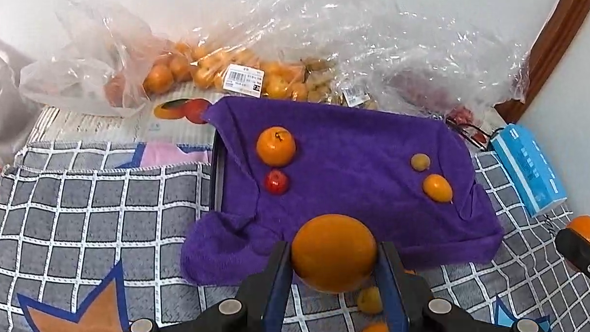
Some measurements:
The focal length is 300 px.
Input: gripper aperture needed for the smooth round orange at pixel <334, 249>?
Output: I'd estimate 1.3 inches.
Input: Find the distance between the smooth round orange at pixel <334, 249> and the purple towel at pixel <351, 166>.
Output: Straight line: 10.4 inches.
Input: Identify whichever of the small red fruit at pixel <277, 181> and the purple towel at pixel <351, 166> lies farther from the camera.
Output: The purple towel is further away.
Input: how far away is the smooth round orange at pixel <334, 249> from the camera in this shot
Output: 4.2 inches.
